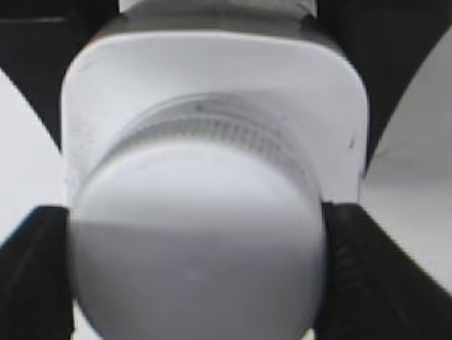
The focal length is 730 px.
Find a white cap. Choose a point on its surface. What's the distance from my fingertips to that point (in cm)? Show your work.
Where the fingertips would meet: at (196, 263), depth: about 12.1 cm
White cap: at (198, 262), depth: about 10.0 cm
Forward = object depth - fingertip depth = 10.0 - 12.1 = -2.1 cm
Right of the fingertips: about 0.0 cm
Down from the fingertips: about -0.4 cm
Straight-line distance = sqrt(forward^2 + right^2 + down^2) = sqrt((-2.1)^2 + 0.0^2 + (-0.4)^2) = 2.1 cm
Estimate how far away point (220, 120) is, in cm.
10.6
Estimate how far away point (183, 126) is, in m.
0.10
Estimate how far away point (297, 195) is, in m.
0.10
